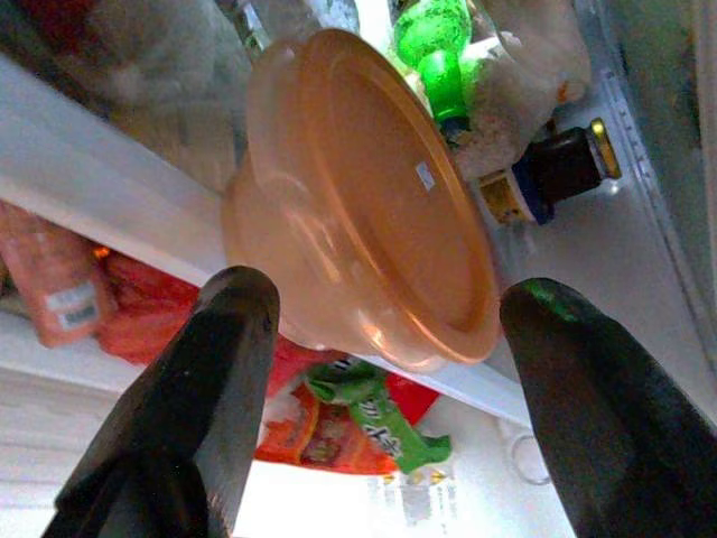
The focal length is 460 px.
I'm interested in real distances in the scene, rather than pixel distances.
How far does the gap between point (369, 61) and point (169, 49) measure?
0.164m

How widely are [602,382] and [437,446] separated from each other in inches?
16.10

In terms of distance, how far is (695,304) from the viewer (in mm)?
434

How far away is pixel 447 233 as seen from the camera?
0.228 meters

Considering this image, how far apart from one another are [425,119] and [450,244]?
64 millimetres

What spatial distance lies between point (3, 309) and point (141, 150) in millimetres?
212

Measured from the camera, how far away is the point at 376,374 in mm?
416

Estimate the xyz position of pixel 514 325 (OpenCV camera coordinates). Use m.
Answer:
(0.033, 0.013, 0.099)

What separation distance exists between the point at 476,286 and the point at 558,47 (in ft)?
0.858

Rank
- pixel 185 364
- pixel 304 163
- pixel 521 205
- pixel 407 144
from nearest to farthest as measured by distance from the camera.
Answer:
pixel 185 364 < pixel 304 163 < pixel 407 144 < pixel 521 205

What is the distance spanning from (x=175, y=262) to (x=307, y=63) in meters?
0.084

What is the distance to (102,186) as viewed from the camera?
145 millimetres

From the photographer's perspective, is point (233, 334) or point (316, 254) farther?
point (316, 254)

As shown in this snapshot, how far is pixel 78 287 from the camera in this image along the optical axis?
30.1 centimetres

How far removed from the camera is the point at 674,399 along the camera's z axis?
0.203ft

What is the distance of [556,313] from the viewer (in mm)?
83

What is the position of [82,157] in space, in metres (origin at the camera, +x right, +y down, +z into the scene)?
(-0.087, -0.034, 0.141)

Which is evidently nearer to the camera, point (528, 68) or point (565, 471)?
point (565, 471)

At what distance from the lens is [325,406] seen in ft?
1.568

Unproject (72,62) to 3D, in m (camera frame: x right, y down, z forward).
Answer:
(-0.186, -0.131, 0.291)

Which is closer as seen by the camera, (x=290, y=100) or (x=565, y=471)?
(x=565, y=471)

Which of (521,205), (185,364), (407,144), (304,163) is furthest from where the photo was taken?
(521,205)

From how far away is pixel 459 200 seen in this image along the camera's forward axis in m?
0.244
